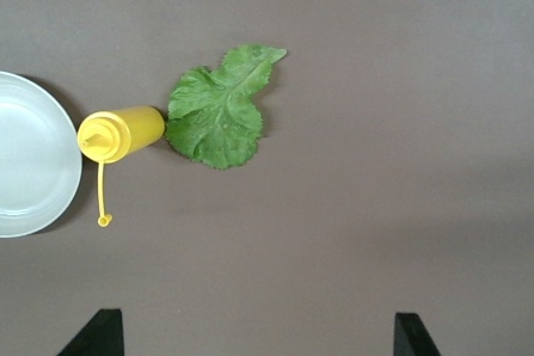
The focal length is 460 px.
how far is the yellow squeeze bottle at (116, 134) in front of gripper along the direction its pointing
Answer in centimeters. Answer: around 25.2 cm
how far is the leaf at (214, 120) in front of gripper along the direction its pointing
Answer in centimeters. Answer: around 38.5 cm
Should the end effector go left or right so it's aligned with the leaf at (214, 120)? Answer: left
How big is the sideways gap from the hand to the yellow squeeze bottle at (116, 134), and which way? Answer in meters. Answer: 0.143 m left
